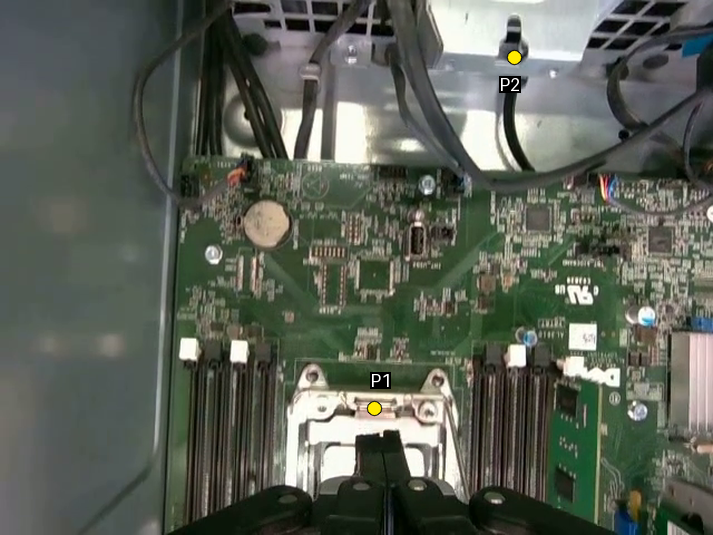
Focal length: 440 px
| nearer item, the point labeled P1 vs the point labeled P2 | point labeled P2 |
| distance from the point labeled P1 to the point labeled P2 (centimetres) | 14 |
